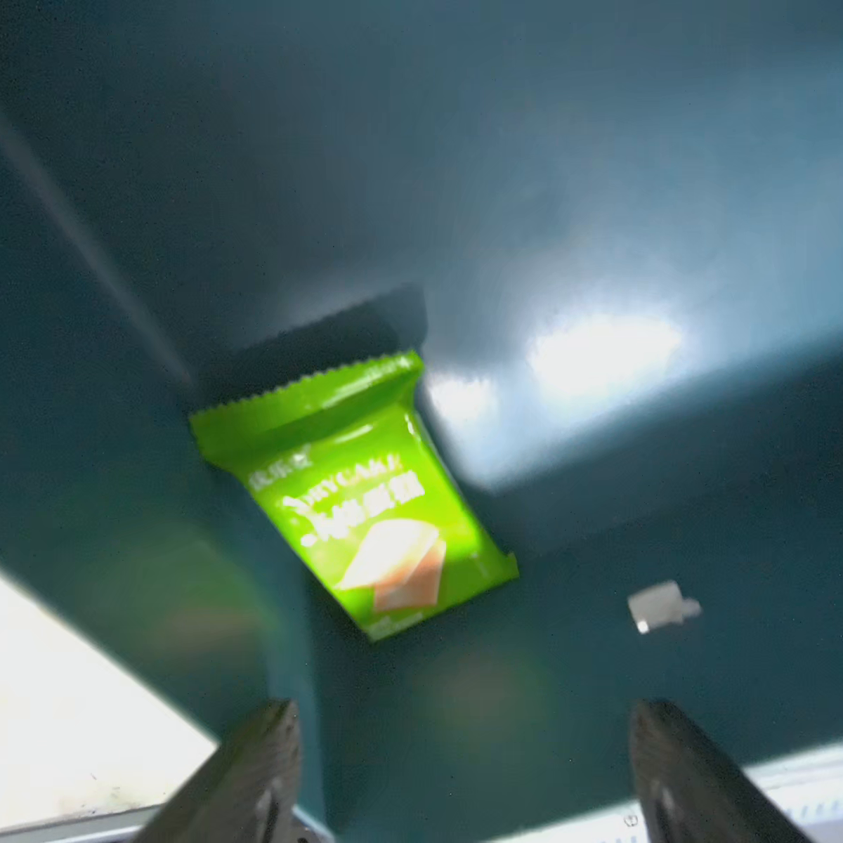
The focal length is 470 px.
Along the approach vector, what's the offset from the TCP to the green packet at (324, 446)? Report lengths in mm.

The green packet at (324, 446): 45 millimeters.

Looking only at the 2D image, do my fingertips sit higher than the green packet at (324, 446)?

No.

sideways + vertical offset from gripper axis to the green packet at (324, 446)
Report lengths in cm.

It's 3.1 centimeters to the left and 3.2 centimeters up.

